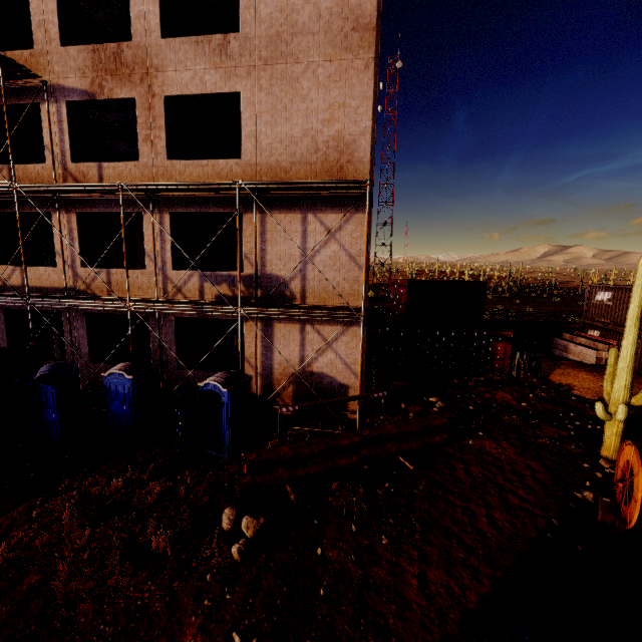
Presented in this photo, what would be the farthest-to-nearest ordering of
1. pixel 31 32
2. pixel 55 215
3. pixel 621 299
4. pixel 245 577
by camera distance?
pixel 621 299 → pixel 31 32 → pixel 55 215 → pixel 245 577

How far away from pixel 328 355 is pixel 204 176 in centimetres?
805

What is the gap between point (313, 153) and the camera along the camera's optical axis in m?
11.1

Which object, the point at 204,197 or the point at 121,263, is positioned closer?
the point at 204,197

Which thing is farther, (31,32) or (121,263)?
(121,263)

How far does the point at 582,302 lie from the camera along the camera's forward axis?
259ft

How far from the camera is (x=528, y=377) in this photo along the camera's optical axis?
17.6 metres

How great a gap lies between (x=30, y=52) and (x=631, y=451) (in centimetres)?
2241

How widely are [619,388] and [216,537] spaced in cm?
1194

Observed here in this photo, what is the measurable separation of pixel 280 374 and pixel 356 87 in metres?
10.3

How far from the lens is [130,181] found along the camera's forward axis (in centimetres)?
1219

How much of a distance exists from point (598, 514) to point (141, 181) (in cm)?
1699

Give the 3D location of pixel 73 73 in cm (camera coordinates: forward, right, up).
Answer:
(1187, -914, 914)

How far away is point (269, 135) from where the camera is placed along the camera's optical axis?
1121cm

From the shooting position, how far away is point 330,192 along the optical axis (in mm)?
10984

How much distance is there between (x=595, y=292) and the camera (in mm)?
21234

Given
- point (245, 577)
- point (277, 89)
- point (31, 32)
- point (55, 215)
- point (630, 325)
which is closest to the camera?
point (245, 577)

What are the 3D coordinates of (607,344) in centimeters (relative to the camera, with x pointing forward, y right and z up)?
(1938, 1729, -142)

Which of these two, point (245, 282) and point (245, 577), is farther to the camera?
point (245, 282)

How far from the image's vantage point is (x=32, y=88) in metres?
12.2

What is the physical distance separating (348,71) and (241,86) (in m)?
3.70

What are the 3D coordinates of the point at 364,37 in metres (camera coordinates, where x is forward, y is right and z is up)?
(10.33, 1.40, 9.12)

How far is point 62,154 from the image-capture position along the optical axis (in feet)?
40.8
